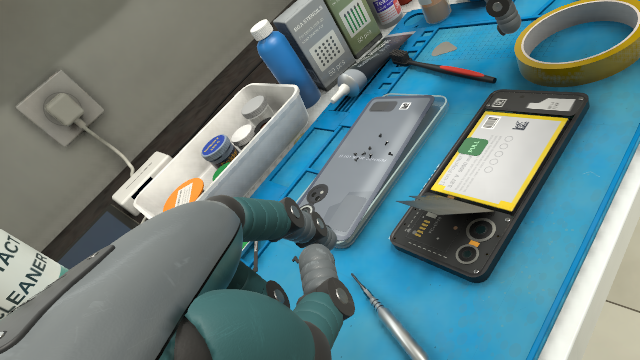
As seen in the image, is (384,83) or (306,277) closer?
(306,277)

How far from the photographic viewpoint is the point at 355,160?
36.3cm

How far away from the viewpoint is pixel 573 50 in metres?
0.334

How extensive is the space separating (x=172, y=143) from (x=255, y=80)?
169 mm

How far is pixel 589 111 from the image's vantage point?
286 mm

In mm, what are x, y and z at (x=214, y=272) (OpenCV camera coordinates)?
(-28, 25, 109)

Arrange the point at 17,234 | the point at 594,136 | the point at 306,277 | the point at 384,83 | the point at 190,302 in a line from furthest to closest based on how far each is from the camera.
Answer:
the point at 17,234 > the point at 384,83 > the point at 594,136 > the point at 306,277 > the point at 190,302

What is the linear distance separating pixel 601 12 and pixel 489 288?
0.259 metres

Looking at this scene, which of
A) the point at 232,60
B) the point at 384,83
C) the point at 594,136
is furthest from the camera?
the point at 232,60

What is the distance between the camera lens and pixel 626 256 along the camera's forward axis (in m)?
0.912

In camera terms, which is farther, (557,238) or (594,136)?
(594,136)

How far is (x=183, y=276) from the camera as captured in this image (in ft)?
0.321

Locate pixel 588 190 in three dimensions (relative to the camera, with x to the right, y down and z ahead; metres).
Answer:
(0.163, 0.006, 0.248)

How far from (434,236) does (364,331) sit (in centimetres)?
7.7

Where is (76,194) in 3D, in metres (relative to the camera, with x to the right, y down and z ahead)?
(-0.394, 0.023, 0.659)

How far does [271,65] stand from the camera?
1.530 feet

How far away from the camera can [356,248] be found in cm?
31.1

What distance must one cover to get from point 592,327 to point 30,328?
0.255 m

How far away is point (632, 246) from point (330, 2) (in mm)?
895

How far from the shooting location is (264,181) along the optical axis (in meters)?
0.434

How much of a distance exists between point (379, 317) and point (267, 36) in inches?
12.93

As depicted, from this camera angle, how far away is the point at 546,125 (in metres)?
0.287

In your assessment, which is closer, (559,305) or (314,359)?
(314,359)
